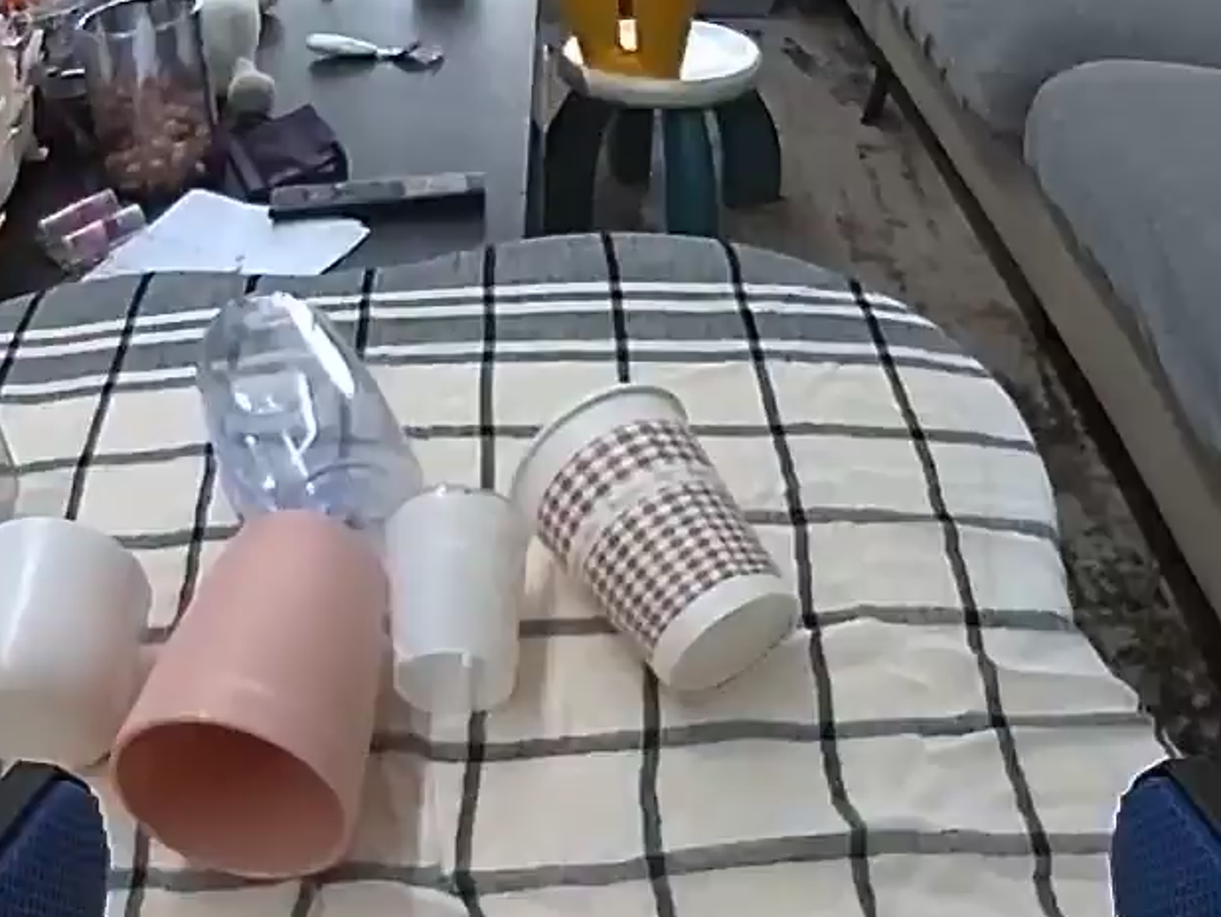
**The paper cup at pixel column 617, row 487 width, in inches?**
2.2 in

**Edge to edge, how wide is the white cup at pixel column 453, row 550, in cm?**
4.2 cm

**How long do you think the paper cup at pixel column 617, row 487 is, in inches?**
4.1 in

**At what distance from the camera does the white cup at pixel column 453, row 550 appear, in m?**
0.403 m

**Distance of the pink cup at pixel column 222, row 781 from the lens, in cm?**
35.3 cm

